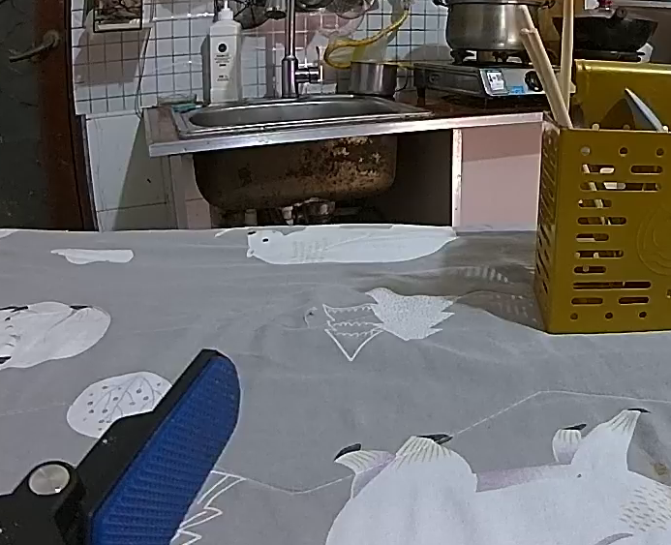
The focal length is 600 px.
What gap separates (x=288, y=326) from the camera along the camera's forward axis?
381 mm

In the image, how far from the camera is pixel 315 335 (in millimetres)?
367

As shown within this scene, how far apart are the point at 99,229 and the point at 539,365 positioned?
4.912ft

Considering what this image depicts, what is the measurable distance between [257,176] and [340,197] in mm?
186

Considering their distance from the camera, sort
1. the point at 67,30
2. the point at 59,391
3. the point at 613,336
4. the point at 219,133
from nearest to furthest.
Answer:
the point at 59,391 → the point at 613,336 → the point at 219,133 → the point at 67,30

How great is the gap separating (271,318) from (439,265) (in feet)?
0.469

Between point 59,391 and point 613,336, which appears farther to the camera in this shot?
point 613,336

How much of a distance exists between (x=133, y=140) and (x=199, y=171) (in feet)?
1.458

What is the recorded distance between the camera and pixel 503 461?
9.88 inches

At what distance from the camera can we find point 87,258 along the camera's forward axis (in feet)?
1.611

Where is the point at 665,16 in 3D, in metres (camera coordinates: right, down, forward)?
(1.229, -0.967, 1.868)

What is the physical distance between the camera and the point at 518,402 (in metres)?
0.291

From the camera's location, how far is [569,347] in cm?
33.6

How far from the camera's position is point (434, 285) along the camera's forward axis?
428mm

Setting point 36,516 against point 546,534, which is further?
point 546,534

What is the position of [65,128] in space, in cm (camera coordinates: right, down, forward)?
(-74.5, -35.0, 146.6)

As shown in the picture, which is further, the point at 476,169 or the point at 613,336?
the point at 476,169

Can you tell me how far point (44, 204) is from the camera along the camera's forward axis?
59.96 inches

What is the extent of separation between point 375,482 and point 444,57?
144.4 cm

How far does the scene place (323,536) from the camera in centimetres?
22.0

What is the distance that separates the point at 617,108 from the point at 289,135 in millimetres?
764

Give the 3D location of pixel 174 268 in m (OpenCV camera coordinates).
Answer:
(-0.130, 0.000, 0.472)

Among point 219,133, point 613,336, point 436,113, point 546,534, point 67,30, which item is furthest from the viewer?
point 67,30
